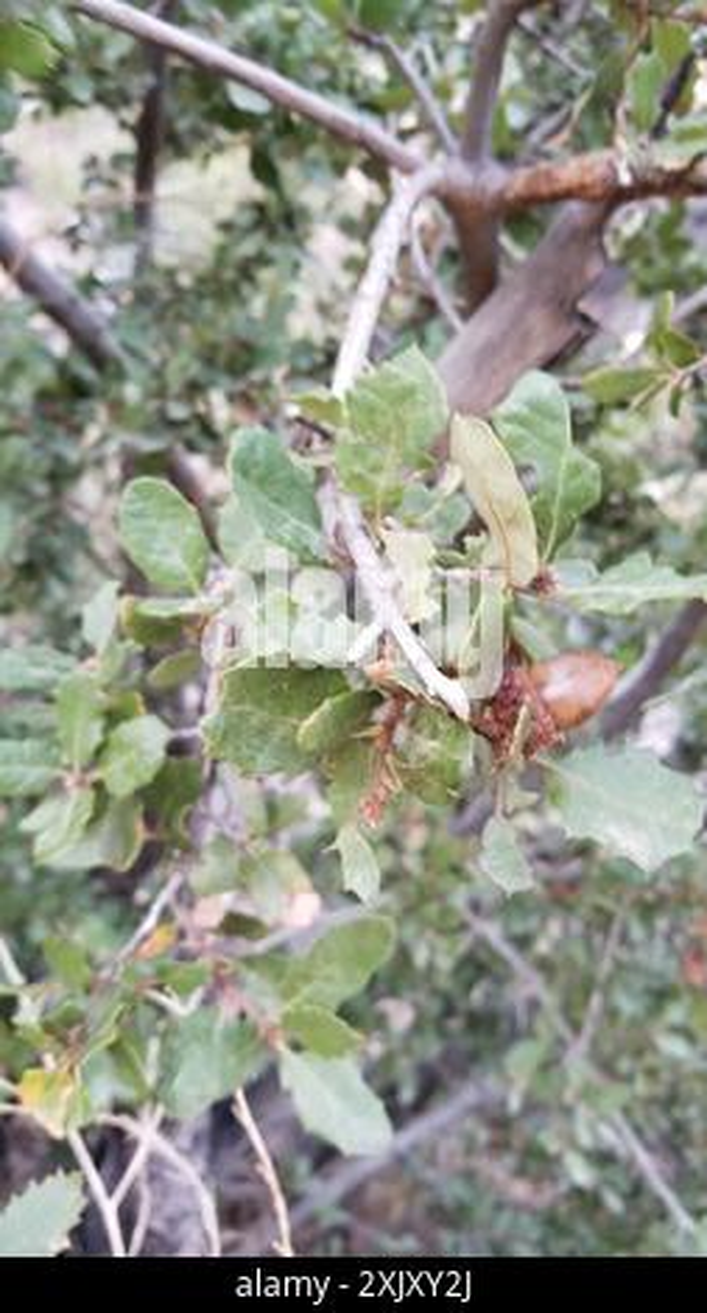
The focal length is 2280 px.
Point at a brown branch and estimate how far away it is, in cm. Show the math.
Position in the image: (526, 314)
Endpoints: (454, 409), (605, 210)
Apparent span = √((605 − 454)² + (409 − 210)²) = 250 px
Real span ≈ 6.5 cm
Depth = focal length × real span / apparent span = 2280 × 6.5 / 250 = 59.3 cm
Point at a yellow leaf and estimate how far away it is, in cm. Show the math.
Position in the image: (498, 498)
Endpoints: (465, 417), (529, 582)
Apparent span = √((529 − 465)² + (582 − 417)²) = 177 px
Real span ≈ 3.0 cm
Depth = focal length × real span / apparent span = 2280 × 3.0 / 177 = 38.6 cm
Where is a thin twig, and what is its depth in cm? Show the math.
Position in the image: (339, 384)
Endpoints: (401, 182), (434, 697)
Apparent span = √((434 − 401)² + (697 − 182)²) = 516 px
Real span ≈ 10.6 cm
Depth = focal length × real span / apparent span = 2280 × 10.6 / 516 = 46.8 cm
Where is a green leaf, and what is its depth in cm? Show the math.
Position in the image: (549, 456)
Endpoints: (526, 375), (565, 537)
Apparent span = √((565 − 526)² + (537 − 375)²) = 167 px
Real span ≈ 3.0 cm
Depth = focal length × real span / apparent span = 2280 × 3.0 / 167 = 41.0 cm
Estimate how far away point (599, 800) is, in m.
0.41
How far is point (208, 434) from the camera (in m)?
0.76
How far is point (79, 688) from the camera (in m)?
0.51
